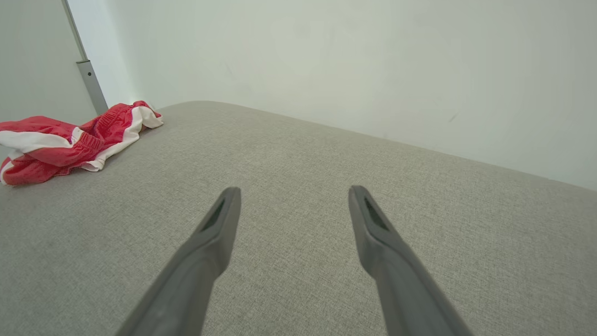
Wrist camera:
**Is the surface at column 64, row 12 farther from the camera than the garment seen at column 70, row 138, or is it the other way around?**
the surface at column 64, row 12

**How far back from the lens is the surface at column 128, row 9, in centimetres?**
86.2 centimetres

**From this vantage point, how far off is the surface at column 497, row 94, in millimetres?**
450 millimetres

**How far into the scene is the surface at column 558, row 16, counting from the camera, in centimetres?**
36.5 centimetres

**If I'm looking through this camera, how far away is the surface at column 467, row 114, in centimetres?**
48.8 centimetres

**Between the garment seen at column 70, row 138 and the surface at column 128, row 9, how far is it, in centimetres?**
76.1 centimetres

